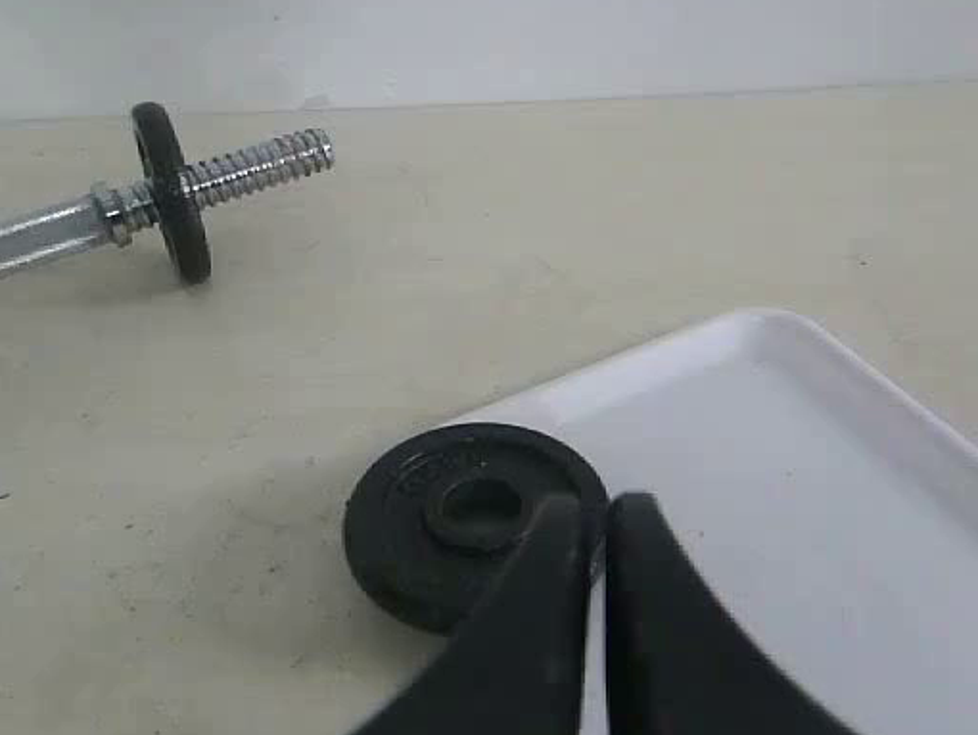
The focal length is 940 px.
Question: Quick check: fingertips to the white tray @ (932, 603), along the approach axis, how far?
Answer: about 15.8 centimetres

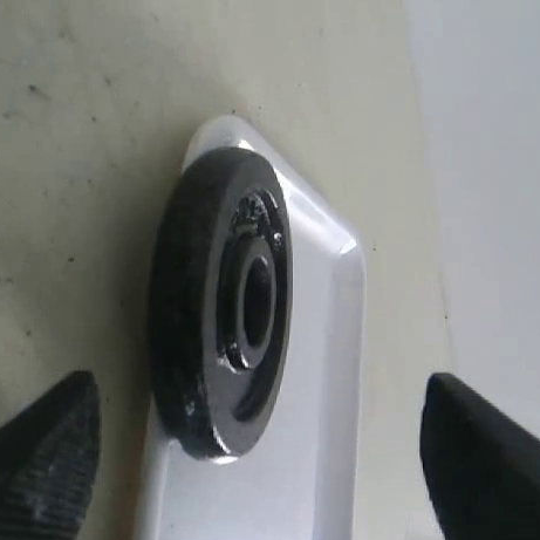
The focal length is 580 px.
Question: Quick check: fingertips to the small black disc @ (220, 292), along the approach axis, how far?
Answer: about 3.7 centimetres

